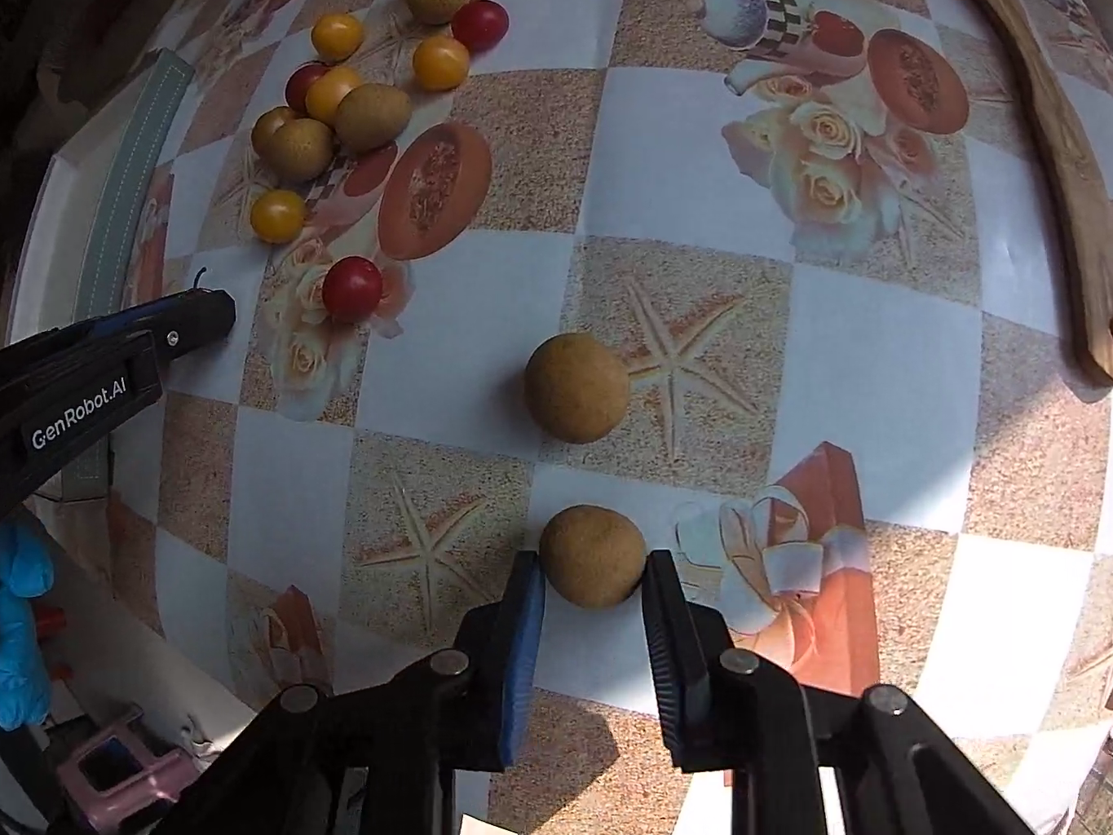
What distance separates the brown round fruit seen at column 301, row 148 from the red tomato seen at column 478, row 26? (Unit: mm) ~76 millimeters
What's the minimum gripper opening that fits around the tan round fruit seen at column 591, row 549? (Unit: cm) ~2.5 centimeters
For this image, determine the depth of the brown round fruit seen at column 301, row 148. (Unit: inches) ~5.3 inches
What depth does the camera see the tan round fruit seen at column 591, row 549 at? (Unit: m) ~0.113 meters
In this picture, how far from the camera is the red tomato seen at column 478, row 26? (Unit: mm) ~127 millimeters
